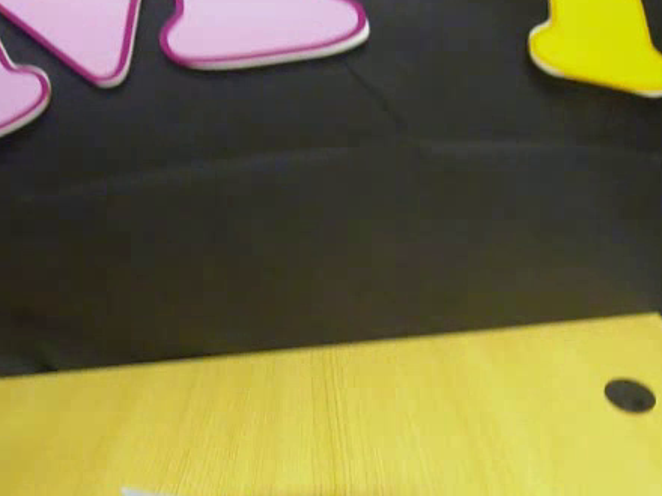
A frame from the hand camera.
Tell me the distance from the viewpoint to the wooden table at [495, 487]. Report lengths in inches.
Maybe 11.7 inches.
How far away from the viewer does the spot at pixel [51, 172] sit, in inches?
It's roughly 14.0 inches from the lens.
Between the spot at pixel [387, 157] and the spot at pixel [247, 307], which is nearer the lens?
It's the spot at pixel [387, 157].
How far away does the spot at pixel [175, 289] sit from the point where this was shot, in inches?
Somewhere near 17.4 inches.
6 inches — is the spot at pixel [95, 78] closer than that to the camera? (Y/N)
N
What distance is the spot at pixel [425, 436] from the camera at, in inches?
About 14.2 inches from the camera.
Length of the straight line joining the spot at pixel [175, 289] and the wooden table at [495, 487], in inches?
Around 13.5 inches, point to point.
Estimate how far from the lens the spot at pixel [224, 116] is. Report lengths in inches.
The depth is 14.3 inches.
